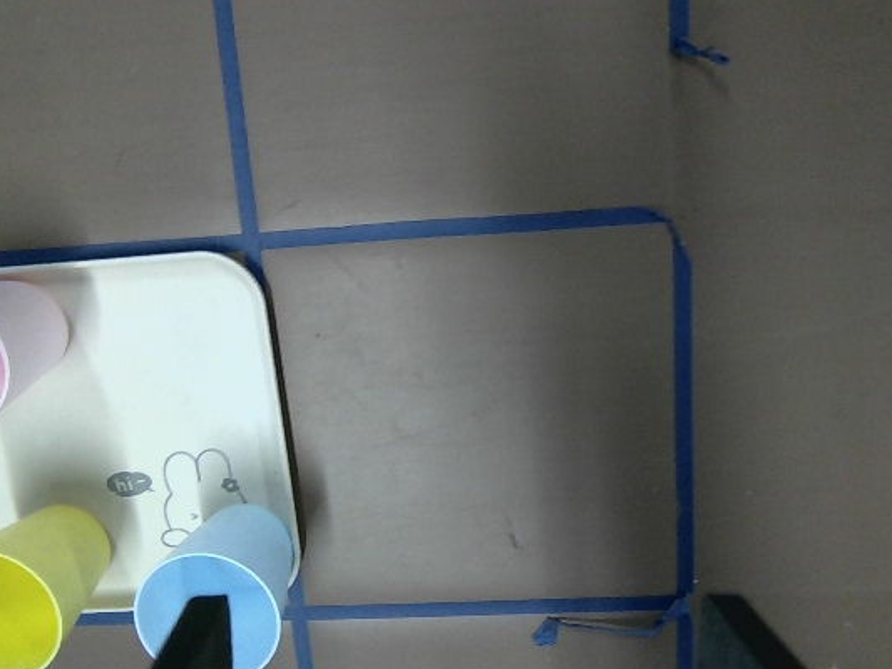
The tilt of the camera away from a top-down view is 13°.
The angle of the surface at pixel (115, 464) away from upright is 89°.
